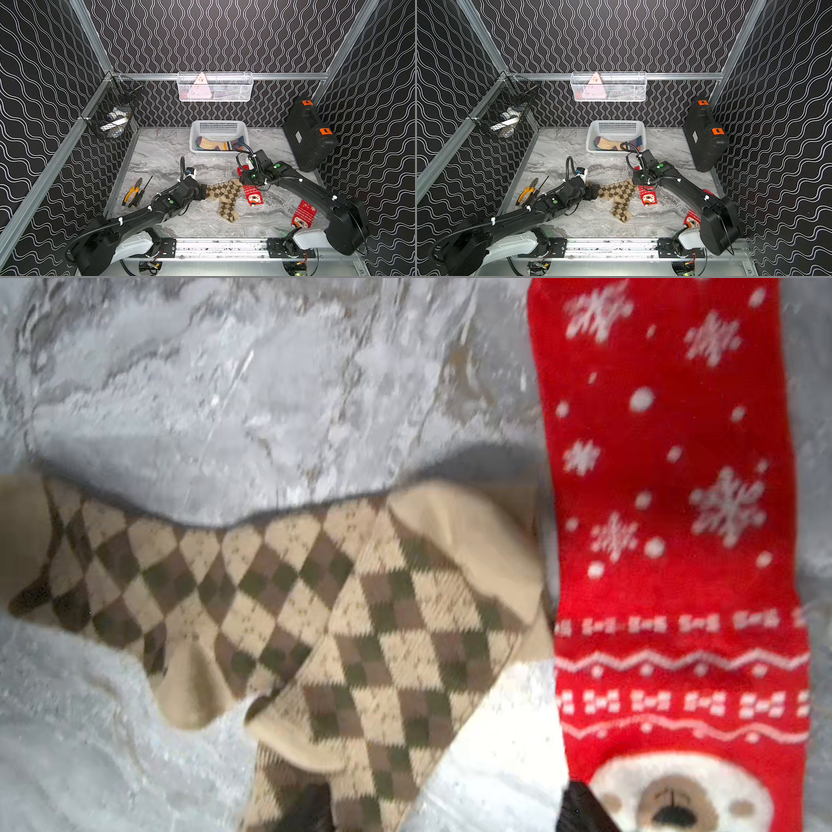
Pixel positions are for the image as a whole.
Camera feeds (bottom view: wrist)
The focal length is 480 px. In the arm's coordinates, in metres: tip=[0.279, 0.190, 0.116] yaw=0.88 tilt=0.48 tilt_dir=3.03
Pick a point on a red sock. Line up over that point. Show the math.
Red sock: pixel (674, 491)
Going straight down, the gripper lands at: (527, 656)
Gap right in the picture ≈ 0.053 m
Gap up in the picture ≈ 0.063 m
Picture right, in the arm's axes = (cos(yaw), sin(yaw)) = (cos(0.88), sin(0.88)) = (0.637, 0.771)
Picture up, in the arm's axes = (-sin(yaw), cos(yaw)) = (-0.771, 0.637)
Move = gap right × picture right + gap up × picture up = 0.053 × (0.637, 0.771) + 0.063 × (-0.771, 0.637) = (-0.015, 0.081) m
Target = tip + move = (0.279, 0.190) + (-0.015, 0.081) = (0.264, 0.271) m
Distance to move = √((-0.015)² + 0.081²) = 0.082 m
Already lined up (within 0.02 m)? 0.082 ≥ 0.02, so no
